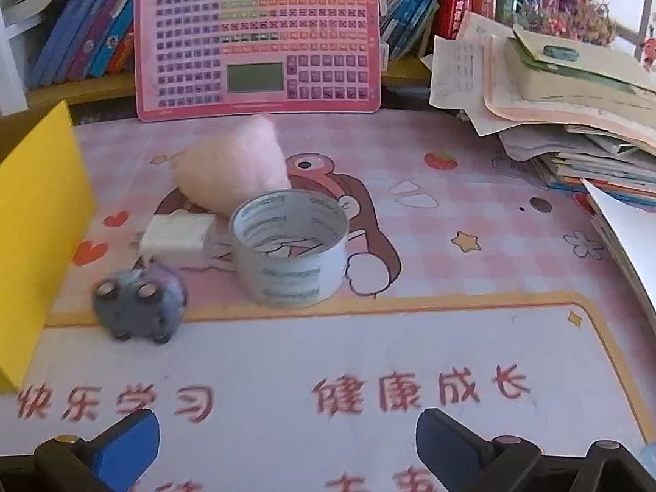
Is the tape roll less broad than 0.03 m?
=> Nope.
the move from the tape roll seen at (275, 226) to the pink plush toy seen at (220, 172) in camera left/right, up/down, forward/back? Give it in m. Use signs: + is left and up and forward.
=> (+0.04, +0.04, -0.02)
